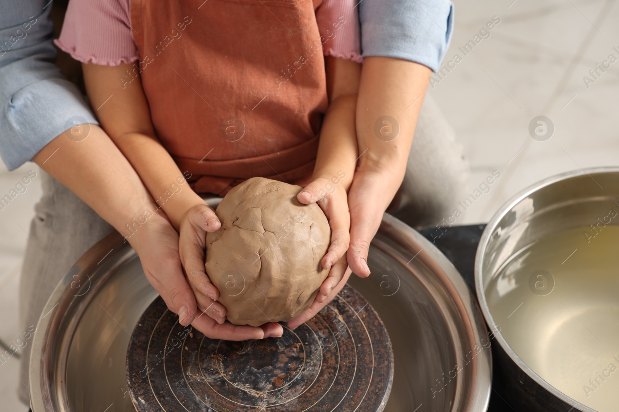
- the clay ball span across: 15.0 cm
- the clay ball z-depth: 66.4 cm
